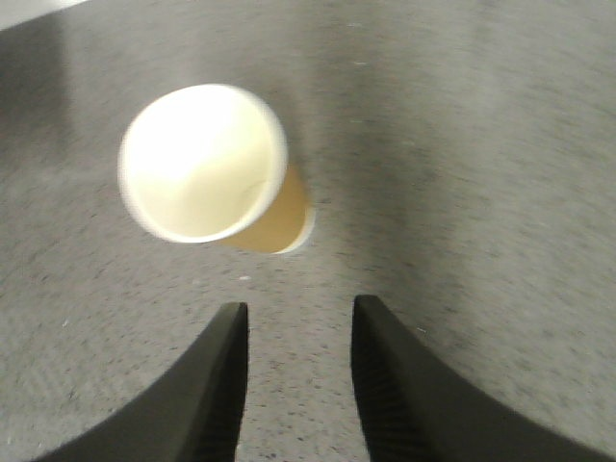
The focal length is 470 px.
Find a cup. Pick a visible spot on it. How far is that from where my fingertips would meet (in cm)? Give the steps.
Where the fingertips would meet: pixel (297, 330), depth ≈ 12.0 cm
Cup: pixel (206, 173), depth ≈ 26.9 cm
Ahead = object depth − fingertip depth = 26.9 − 12.0 = 14.9 cm
Right of the fingertips ≈ -5.2 cm
Down from the fingertips ≈ -5.2 cm
Total distance = √(ahead² + right² + down²) = √(14.9² + (-5.2)² + (-5.2)²) = 16.6 cm
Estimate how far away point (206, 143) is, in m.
0.264
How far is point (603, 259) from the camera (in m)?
0.305
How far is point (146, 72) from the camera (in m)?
0.439
